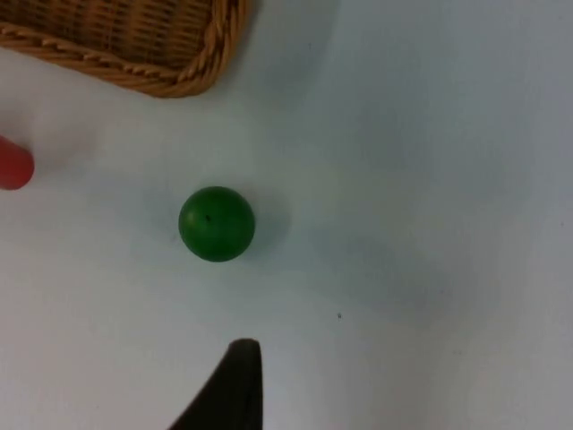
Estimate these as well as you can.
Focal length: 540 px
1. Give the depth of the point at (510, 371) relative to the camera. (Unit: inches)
~12.9in.
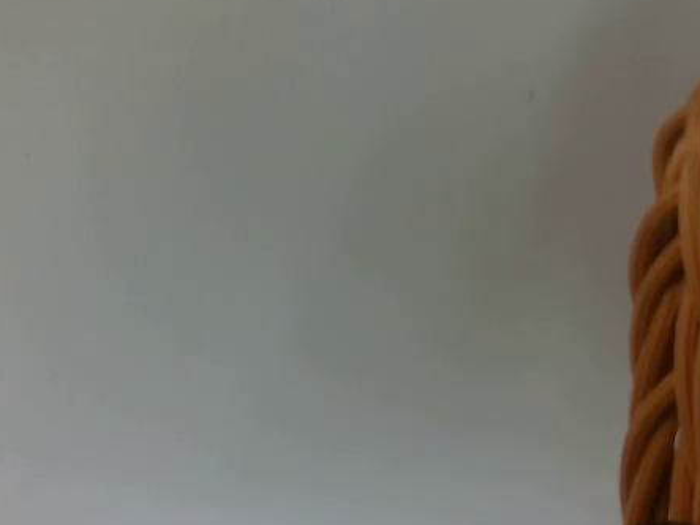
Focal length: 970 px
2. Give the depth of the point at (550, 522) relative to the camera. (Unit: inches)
~12.1in.
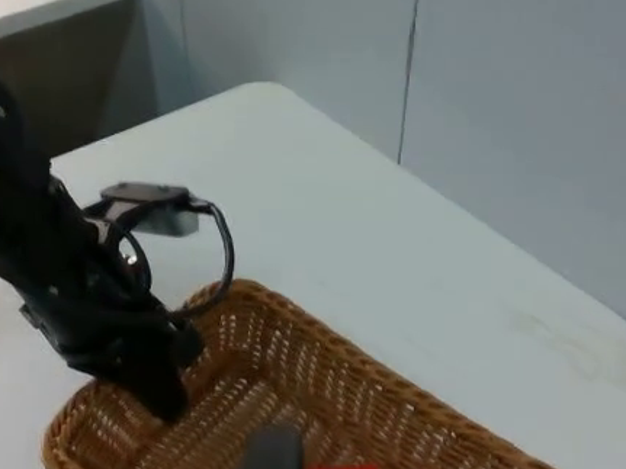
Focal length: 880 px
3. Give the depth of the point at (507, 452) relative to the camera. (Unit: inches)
~21.4in.
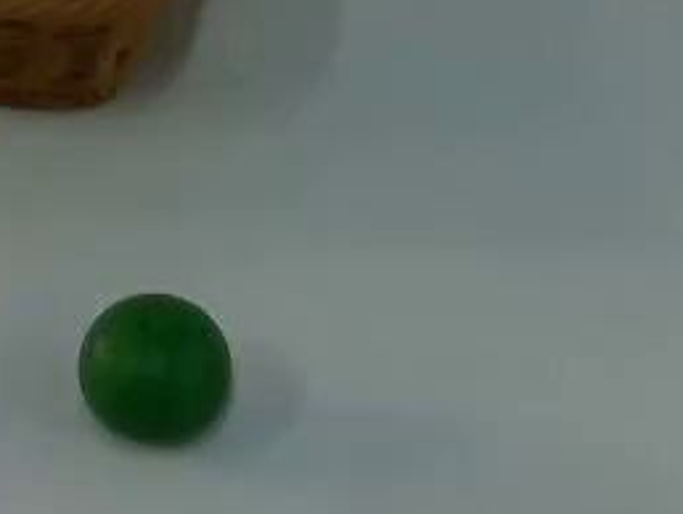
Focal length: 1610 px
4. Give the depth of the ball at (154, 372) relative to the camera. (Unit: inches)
~17.5in.
